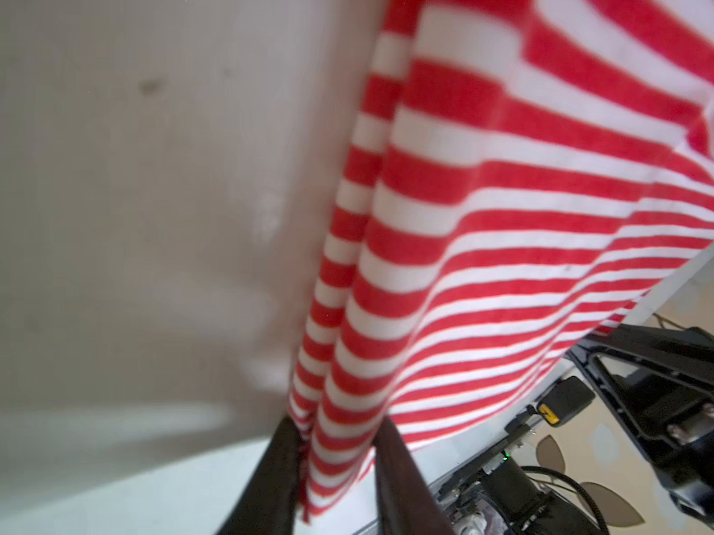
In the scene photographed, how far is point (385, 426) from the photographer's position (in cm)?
8.8

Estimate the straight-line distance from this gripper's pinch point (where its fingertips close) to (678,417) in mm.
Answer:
237

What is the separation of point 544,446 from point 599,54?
0.862m

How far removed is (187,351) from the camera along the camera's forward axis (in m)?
0.058

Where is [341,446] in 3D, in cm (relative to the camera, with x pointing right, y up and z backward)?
(-0.4, -4.2, -7.6)

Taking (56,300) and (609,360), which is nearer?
(56,300)

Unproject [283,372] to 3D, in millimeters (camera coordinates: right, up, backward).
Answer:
(-20, -26, -79)

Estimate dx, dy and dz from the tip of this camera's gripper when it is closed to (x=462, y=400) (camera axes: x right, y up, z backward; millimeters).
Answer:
(56, -9, -51)

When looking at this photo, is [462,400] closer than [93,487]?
No

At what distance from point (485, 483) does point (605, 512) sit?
39.1 centimetres

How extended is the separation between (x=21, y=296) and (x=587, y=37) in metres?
0.092

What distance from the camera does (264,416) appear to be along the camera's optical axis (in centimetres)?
8.6

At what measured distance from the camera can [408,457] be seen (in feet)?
0.254

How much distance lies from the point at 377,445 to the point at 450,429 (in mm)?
95

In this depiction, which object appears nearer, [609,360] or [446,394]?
[446,394]

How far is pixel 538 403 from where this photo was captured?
38.9cm

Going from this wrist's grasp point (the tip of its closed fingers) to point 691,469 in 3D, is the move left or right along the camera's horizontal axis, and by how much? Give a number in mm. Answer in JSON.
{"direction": "right", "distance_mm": 204}

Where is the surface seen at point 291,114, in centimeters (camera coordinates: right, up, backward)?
(-0.9, 2.0, -4.2)

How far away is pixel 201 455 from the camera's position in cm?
8.0

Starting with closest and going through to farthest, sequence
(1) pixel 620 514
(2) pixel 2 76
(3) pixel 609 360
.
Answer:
1. (2) pixel 2 76
2. (3) pixel 609 360
3. (1) pixel 620 514

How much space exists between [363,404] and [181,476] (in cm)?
5.7

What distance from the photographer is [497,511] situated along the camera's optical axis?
431 millimetres

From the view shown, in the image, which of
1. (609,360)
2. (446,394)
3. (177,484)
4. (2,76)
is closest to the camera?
(2,76)

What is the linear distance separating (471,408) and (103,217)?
0.170 metres

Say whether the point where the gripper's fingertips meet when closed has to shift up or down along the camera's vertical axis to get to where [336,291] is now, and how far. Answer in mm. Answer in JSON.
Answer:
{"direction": "up", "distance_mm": 45}

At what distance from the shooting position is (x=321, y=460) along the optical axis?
0.079m

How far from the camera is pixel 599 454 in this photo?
0.631 metres
